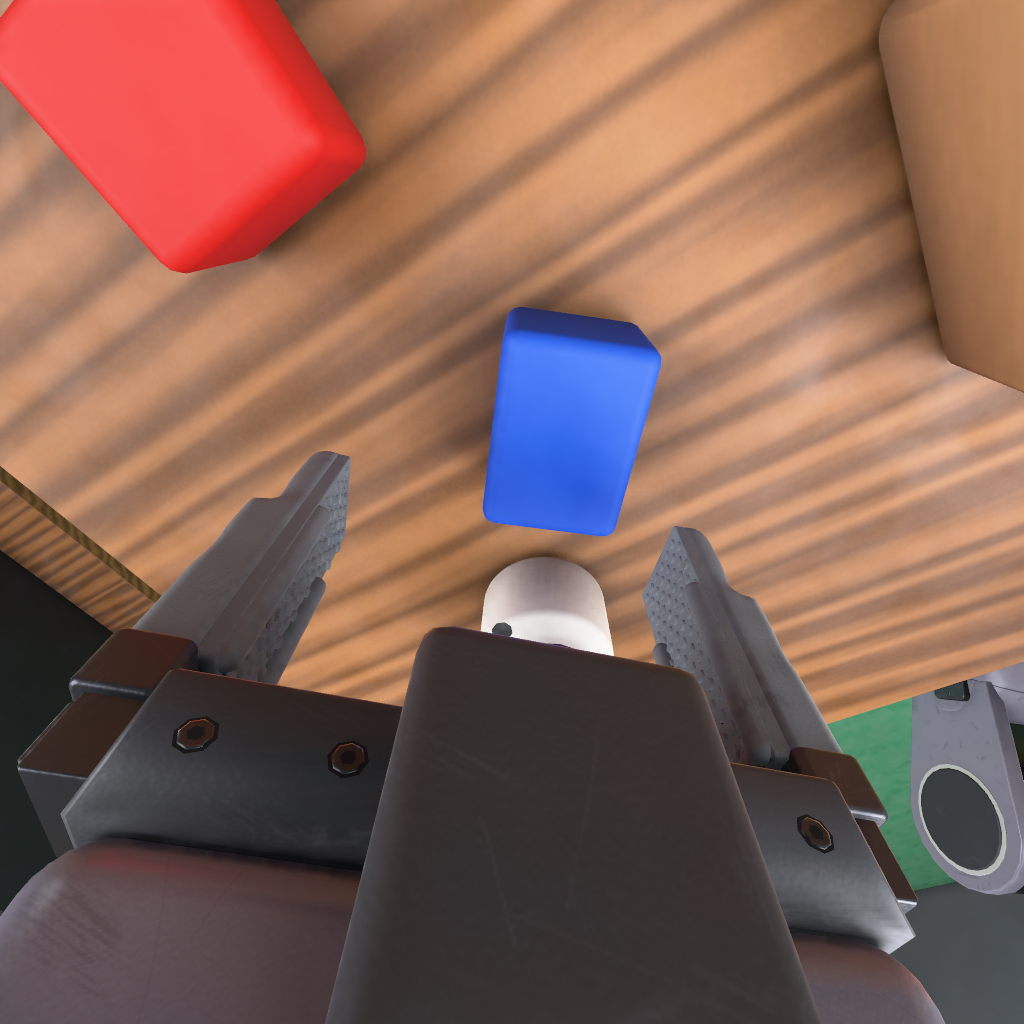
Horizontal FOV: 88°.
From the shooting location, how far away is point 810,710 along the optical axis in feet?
0.332

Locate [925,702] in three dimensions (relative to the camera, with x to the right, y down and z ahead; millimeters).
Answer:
(470, 216, 595)

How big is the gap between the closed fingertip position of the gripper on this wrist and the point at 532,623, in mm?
69

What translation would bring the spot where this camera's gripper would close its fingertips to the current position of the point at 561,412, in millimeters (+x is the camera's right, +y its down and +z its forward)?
(17, -37, 9)

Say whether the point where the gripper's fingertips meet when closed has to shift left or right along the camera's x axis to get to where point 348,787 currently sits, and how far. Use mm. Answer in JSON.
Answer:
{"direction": "left", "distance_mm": 17}

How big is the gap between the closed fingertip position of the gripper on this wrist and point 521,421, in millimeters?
37

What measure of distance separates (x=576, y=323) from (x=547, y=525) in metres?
0.070

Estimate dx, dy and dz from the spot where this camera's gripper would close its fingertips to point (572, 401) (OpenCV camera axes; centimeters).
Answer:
(2.1, -4.0, 0.7)

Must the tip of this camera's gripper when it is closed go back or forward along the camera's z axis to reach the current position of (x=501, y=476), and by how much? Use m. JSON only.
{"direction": "forward", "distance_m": 0.022}

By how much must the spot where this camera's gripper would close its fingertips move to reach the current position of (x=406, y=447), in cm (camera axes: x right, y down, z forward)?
(-4.4, -3.3, 6.6)

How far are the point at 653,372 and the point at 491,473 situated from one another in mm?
62

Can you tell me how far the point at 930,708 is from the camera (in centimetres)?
58.7

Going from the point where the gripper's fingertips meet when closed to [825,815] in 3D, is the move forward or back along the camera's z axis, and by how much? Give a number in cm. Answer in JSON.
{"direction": "back", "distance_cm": 8.7}

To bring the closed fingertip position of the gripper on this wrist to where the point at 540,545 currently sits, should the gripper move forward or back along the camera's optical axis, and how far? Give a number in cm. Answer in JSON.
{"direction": "forward", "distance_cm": 9.1}

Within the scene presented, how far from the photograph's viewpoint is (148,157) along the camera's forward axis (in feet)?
0.429

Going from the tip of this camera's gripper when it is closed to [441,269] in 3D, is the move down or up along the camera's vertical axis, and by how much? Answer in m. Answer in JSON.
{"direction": "up", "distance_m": 0.092}

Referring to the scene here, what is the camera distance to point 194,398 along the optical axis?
216 millimetres

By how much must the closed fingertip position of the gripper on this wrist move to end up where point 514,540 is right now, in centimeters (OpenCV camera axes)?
(0.3, 0.8, 9.0)

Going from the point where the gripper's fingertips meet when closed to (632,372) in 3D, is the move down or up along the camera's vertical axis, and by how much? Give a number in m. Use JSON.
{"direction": "up", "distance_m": 0.048}

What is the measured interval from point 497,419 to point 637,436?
4.6 cm
